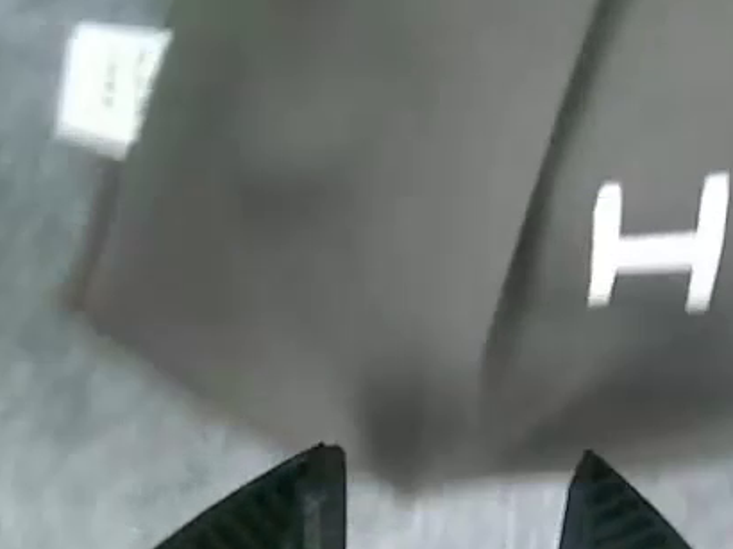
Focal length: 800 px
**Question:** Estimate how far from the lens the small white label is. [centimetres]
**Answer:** 14.2 cm

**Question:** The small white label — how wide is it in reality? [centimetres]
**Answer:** 1.6 cm

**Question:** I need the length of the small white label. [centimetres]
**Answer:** 2.4 cm

